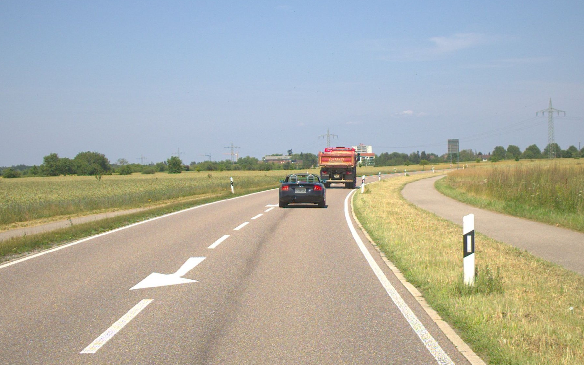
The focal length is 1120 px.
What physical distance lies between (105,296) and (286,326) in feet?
10.8

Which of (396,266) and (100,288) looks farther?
(396,266)

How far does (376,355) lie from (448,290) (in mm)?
4386

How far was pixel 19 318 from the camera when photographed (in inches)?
442

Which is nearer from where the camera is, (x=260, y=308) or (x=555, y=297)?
(x=260, y=308)

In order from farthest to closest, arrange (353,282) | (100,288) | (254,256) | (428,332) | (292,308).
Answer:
(254,256)
(353,282)
(100,288)
(292,308)
(428,332)

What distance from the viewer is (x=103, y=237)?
77.1 feet

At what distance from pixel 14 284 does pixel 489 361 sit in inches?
294

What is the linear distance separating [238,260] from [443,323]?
7576 millimetres

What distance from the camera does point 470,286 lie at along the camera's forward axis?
12497mm

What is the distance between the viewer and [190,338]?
996cm

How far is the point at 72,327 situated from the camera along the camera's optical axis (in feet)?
34.5

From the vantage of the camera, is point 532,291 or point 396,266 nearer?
point 532,291

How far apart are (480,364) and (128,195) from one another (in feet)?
182

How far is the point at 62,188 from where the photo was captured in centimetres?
5668

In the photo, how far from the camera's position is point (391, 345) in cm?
967

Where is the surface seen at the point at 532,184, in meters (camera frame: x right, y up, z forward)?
(12.21, -0.11, 56.81)

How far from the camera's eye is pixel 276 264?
17510 millimetres

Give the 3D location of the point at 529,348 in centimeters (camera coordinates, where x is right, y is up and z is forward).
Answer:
(192, -133, 902)

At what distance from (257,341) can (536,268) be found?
865 centimetres

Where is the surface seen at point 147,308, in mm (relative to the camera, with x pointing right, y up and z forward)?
(-1557, -1344, 12055)

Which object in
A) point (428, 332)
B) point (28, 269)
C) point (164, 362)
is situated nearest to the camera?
point (164, 362)

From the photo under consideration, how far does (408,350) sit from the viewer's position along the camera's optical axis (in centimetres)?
940
